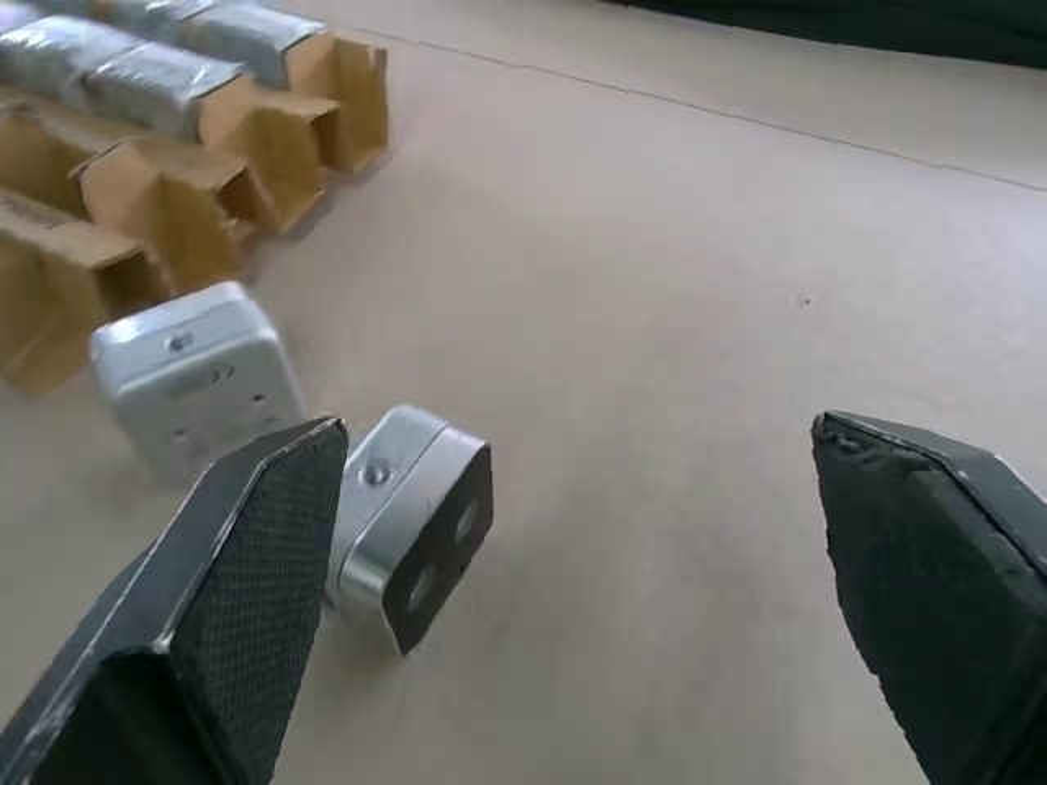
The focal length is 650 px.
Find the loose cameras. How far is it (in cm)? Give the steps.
Position in the image: (409, 524)
Edges: (346, 616), (457, 428)
Size in pixels = √((457 - 346)² + (616 - 428)²) = 218 px
Real size ≈ 4.3 cm
Depth = focal length × real size / size in pixels = 650 × 4.3 / 218 = 12.8 cm
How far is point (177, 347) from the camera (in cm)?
15.1
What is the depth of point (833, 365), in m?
0.198
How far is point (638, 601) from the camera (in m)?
0.147
